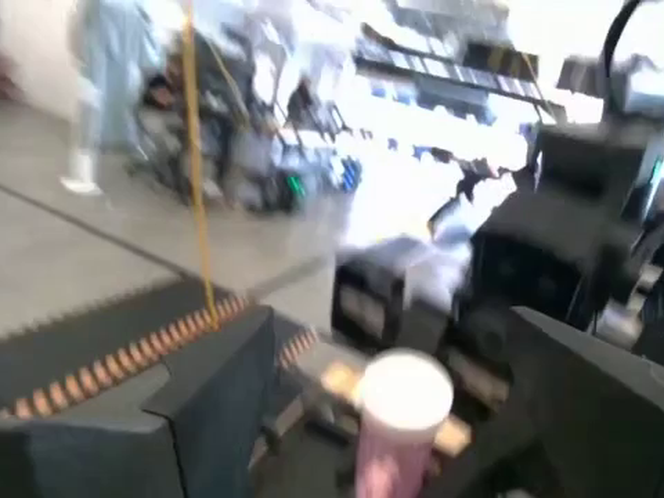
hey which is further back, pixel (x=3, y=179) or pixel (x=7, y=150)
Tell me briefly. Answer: For pixel (x=3, y=179) versus pixel (x=7, y=150), the deeper object is pixel (x=7, y=150).
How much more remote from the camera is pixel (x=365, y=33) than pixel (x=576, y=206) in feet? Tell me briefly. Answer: In this image, pixel (x=365, y=33) is behind pixel (x=576, y=206) by roughly 15.0 feet.
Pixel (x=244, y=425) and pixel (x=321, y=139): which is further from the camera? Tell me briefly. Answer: Of pixel (x=244, y=425) and pixel (x=321, y=139), the one farther from the camera is pixel (x=321, y=139).
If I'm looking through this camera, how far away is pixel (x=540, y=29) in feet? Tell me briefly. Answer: The camera sees pixel (x=540, y=29) at a depth of 14.3 feet.
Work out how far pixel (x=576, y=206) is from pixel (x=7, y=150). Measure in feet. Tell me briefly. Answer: The 3D distance between pixel (x=576, y=206) and pixel (x=7, y=150) comes to 17.5 feet.
